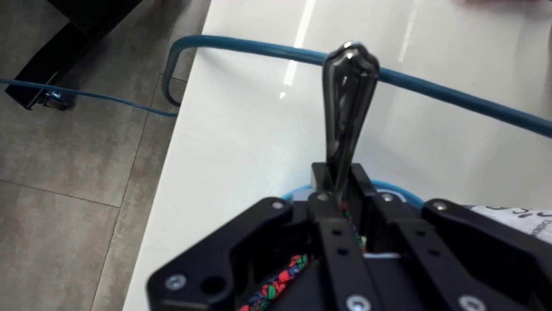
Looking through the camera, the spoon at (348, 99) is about 0.143 meters away.
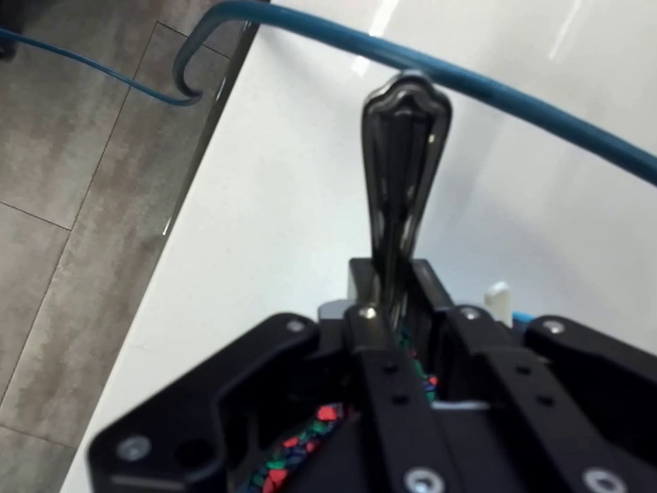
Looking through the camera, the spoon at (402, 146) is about 0.145 meters away.
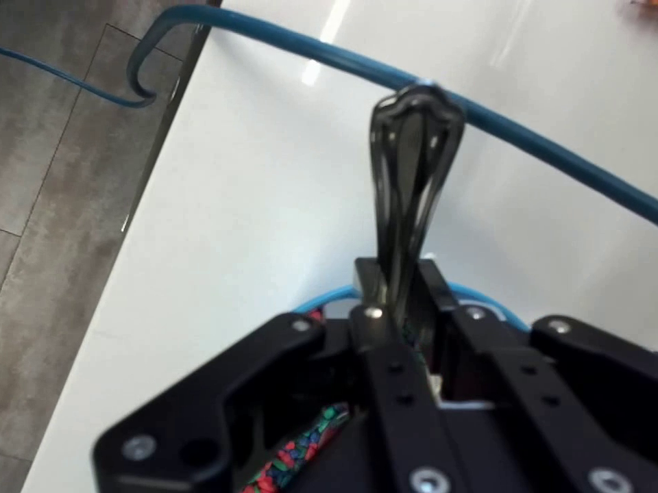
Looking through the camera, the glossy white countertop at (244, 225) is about 0.248 meters away.
